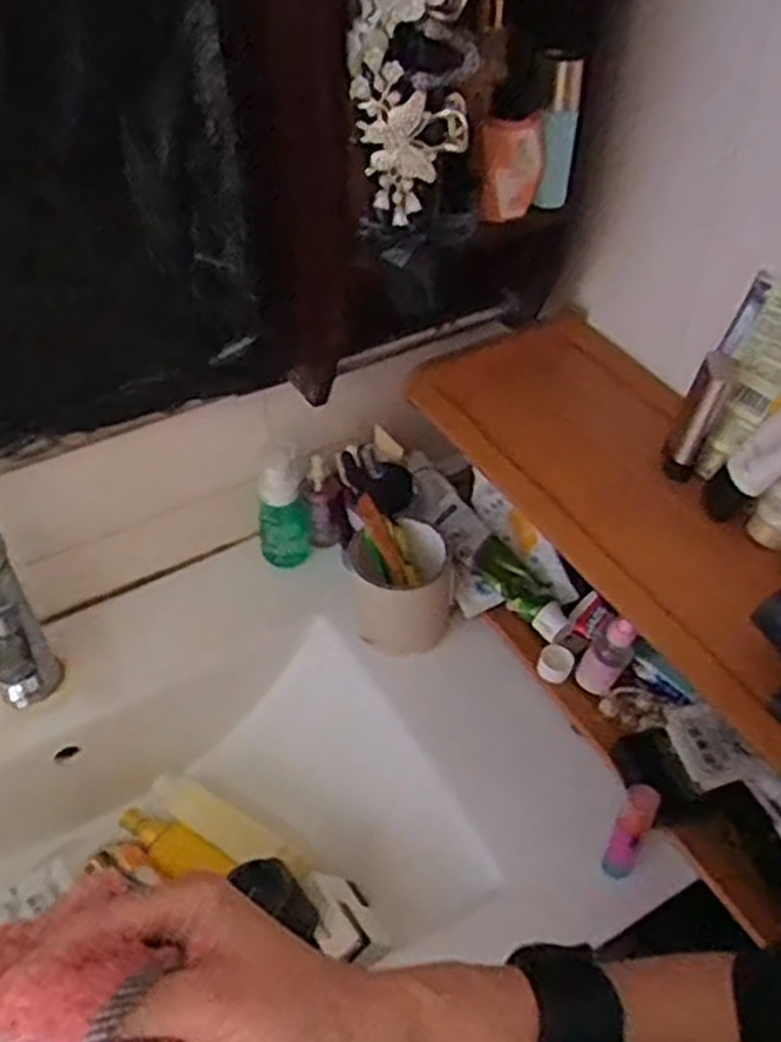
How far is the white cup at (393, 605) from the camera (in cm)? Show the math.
Opposite edges: (404, 518), (404, 655)
Actual size ≈ 12.2 cm
Apparent size = 655 − 518 = 137 px
Focal length ≈ 860 px
Depth = focal length × actual size / apparent size = 860 × 12.2 / 137 = 76.6 cm
